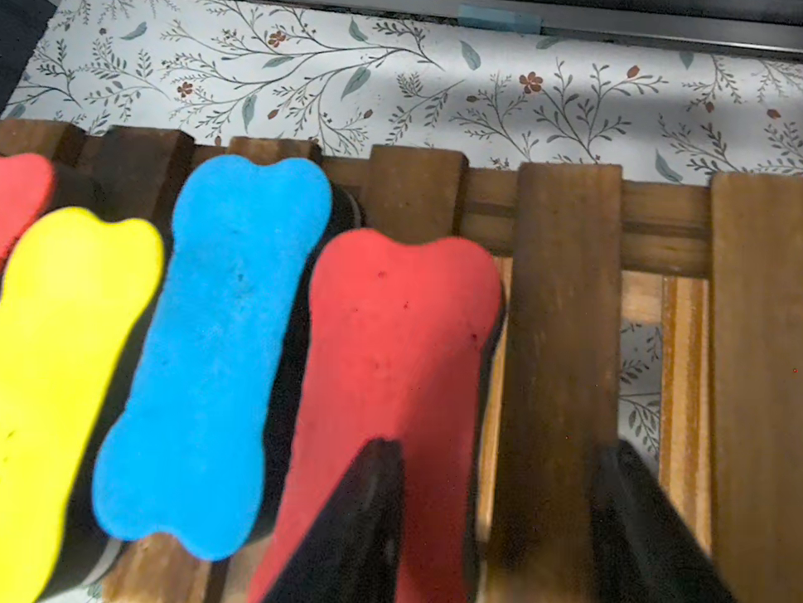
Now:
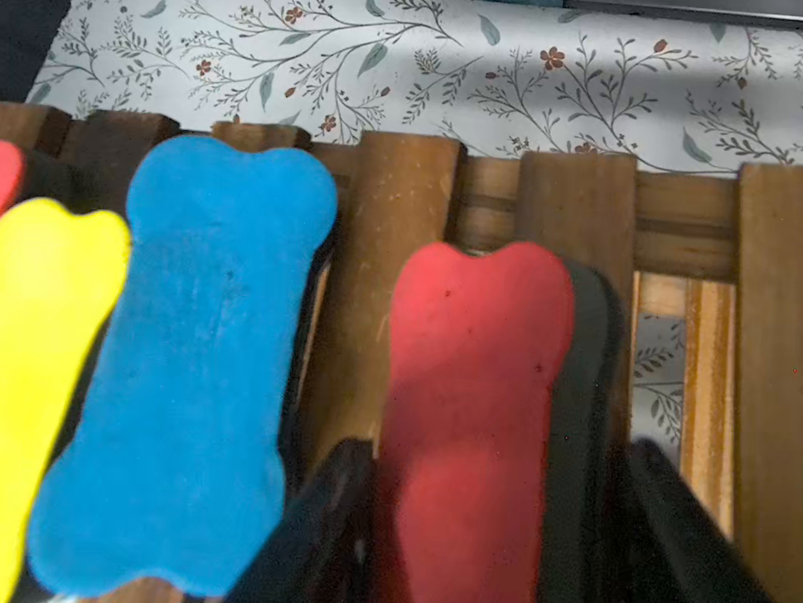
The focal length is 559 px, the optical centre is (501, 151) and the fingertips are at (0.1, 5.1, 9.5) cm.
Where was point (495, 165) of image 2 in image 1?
[494, 176]
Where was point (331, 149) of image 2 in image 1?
[343, 162]
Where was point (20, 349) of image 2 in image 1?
[55, 346]
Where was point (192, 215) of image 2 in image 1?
[217, 223]
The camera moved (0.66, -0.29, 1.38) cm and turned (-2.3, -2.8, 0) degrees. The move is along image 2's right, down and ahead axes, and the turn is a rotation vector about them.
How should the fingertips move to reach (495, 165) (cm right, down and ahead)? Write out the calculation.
In image 1: (494, 176)
Lens distortion: small
With the camera's turn undone = (494, 176) rotated by (2.3, 2.8, 0) degrees = (521, 154)
Disparity in x = 521 - 495 = 26 px
Pixels from centre = 521 - 501 = 20 px
Depth = (focal length * move right - pixels from centre * move ahead) / disparity = (559 * 0.66 - 20 * 1.38) / 26 = (368.94 - 27.6) / 26 = 341.34 / 26 = 13.1 cm
Right of the camera = (x - centre x) * depth / focal length = (495 - 501) * 13.1 / 559 = -0.1 cm
Down from the camera = (y - centre y) * depth / focal length = (165 - 151) * 13.1 / 559 = 0.3 cm
Offset = (right, down, depth) - fingertips = (-0.1, 0.3, 13.1) - (0.1, 5.1, 9.5) = (-0.2, -4.8, 3.6) cm
If I closed now, would that point be between the fingertips? no
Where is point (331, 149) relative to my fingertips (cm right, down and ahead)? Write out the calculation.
In image 1: (343, 162)
Lens distortion: small
With the camera's turn undone = (343, 162) rotated by (2.3, 2.8, 0) degrees = (372, 140)
Disparity in x = 372 - 331 = 41 px
Pixels from centre = 372 - 501 = -129 px
Depth = (focal length * move right - pixels from centre * move ahead) / disparity = (559 * 0.66 - (-129) * 1.38) / 41 = (368.94 - (-178.02)) / 41 = 546.96 / 41 = 13.3 cm
Right of the camera = (x - centre x) * depth / focal length = (331 - 501) * 13.3 / 559 = -4.0 cm
Down from the camera = (y - centre y) * depth / focal length = (149 - 151) * 13.3 / 559 = 0.0 cm
Offset = (right, down, depth) - fingertips = (-4.0, 0.0, 13.3) - (0.1, 5.1, 9.5) = (-4.1, -5.1, 3.8) cm
If I closed now, would that point be between the fingertips? no
